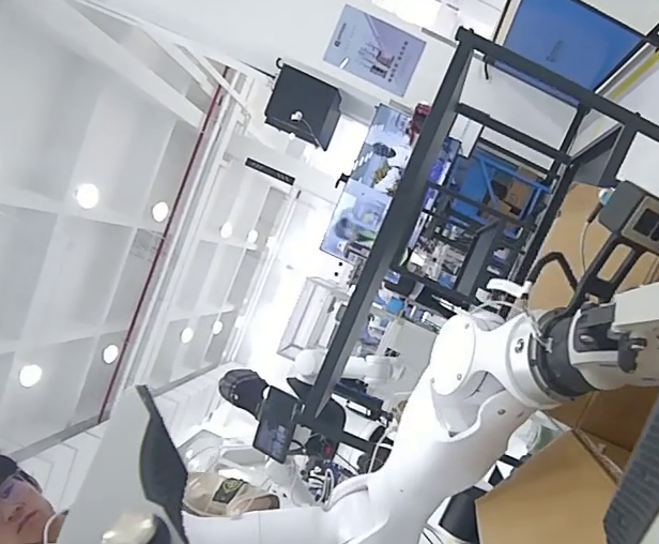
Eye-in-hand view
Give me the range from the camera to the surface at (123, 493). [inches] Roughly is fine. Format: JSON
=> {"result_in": 4}
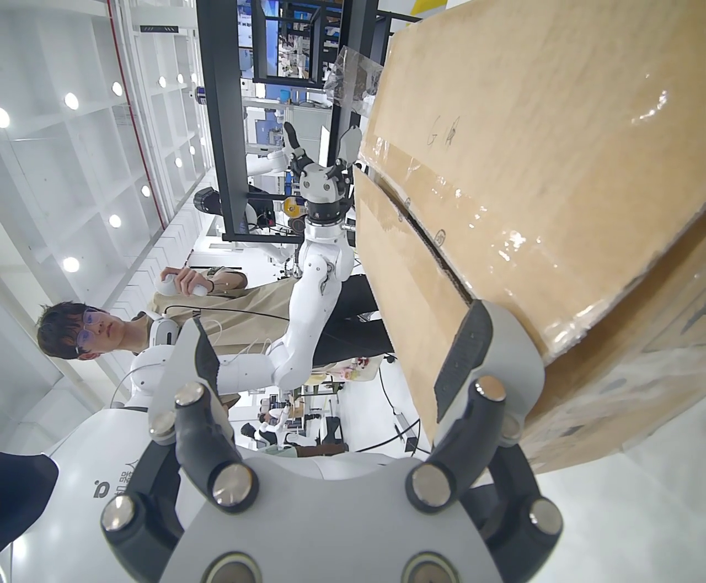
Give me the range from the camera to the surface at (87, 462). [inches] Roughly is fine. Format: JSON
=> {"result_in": 13}
